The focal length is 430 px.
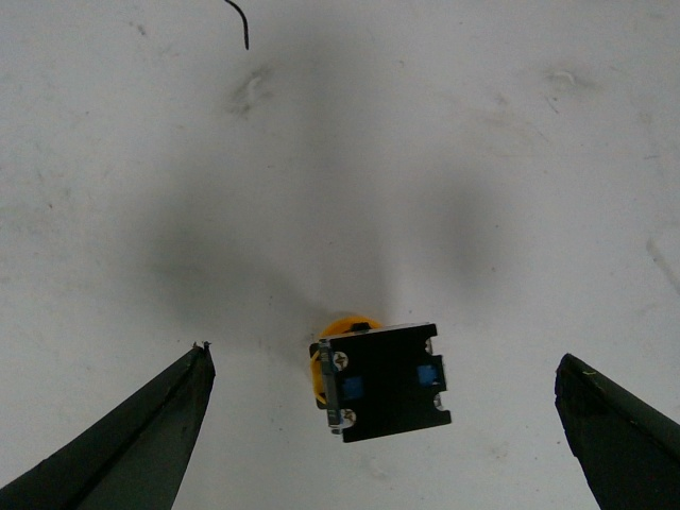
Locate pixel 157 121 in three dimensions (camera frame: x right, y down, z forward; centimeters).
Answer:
(-8.6, -6.5, 19.8)

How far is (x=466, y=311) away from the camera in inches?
8.00

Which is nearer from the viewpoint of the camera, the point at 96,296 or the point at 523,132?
the point at 96,296

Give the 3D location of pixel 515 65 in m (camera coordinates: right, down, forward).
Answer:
(0.095, -0.106, 0.229)

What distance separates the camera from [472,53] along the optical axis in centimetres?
22.6

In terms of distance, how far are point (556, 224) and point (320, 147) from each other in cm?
12.7

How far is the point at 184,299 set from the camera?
0.614 feet

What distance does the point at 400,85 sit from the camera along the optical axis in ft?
0.712

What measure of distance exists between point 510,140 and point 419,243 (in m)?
0.076

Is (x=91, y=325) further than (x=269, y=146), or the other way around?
(x=269, y=146)

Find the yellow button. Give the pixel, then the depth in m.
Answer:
[381,381], 0.121 m

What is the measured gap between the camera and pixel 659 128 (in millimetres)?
235

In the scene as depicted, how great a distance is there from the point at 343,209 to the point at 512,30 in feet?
0.467

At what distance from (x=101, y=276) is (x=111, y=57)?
4.12 inches

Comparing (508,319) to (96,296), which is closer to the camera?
(96,296)

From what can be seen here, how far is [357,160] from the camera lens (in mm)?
208

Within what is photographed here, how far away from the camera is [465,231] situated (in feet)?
0.687

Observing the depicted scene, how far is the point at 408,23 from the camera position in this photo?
0.224m
